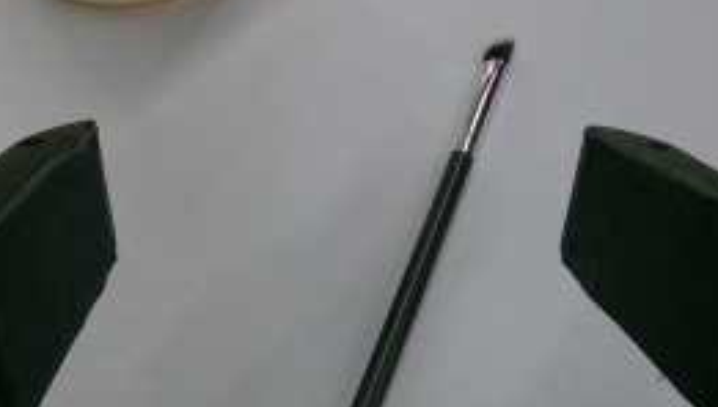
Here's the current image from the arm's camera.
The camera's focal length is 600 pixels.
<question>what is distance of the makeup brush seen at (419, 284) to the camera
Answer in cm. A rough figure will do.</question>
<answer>I'd estimate 17 cm.</answer>
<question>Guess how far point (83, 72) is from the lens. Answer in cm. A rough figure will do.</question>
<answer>21 cm, roughly.</answer>
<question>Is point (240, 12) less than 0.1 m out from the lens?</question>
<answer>No</answer>
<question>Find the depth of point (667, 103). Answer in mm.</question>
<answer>It's roughly 209 mm from the lens.</answer>
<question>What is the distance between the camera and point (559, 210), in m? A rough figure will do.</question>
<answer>The depth is 0.19 m.</answer>
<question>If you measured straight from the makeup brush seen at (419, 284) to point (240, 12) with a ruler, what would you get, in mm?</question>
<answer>Estimated: 122 mm.</answer>
